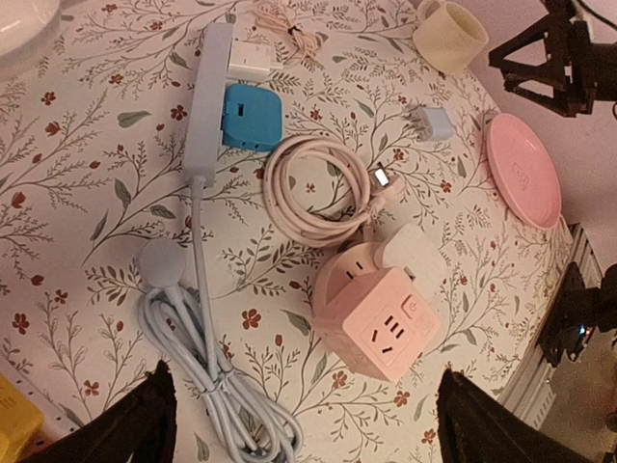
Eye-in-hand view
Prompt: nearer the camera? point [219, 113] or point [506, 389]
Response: point [219, 113]

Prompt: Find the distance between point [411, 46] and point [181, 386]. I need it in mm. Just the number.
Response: 535

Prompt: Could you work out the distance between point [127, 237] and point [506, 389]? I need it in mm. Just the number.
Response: 460

